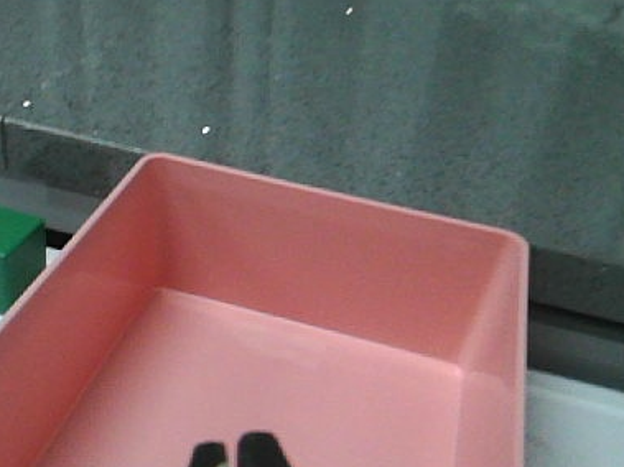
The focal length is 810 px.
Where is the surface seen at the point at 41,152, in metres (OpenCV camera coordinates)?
(-0.182, -0.055, 0.536)

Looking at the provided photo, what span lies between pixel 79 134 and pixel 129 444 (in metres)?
0.214

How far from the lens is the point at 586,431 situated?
51.1 cm

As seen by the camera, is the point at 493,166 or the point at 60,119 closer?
the point at 60,119

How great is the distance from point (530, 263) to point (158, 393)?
23.7cm

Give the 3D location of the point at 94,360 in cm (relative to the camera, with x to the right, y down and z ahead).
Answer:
(-12.8, 7.5, 46.5)

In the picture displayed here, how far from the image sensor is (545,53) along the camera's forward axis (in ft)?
2.628

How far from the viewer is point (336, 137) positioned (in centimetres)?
58.8

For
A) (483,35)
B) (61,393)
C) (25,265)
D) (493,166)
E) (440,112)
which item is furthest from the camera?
(483,35)

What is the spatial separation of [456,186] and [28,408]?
30.8cm

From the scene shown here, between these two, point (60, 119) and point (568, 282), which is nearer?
point (568, 282)

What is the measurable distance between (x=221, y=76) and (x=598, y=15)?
1.557ft

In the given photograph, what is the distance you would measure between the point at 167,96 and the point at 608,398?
368 millimetres

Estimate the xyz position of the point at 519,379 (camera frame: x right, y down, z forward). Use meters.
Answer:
(0.096, 0.068, 0.390)

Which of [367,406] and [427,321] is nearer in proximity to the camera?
[367,406]

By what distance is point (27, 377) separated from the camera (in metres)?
0.384

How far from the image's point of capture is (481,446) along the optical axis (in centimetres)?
41.5

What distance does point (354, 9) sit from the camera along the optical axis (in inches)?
32.90

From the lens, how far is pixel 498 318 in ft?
1.580

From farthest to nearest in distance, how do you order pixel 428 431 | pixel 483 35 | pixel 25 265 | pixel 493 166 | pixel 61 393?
pixel 483 35 → pixel 493 166 → pixel 25 265 → pixel 428 431 → pixel 61 393

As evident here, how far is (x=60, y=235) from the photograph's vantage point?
0.574m

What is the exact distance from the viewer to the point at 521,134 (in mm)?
639

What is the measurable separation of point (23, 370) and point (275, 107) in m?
0.306
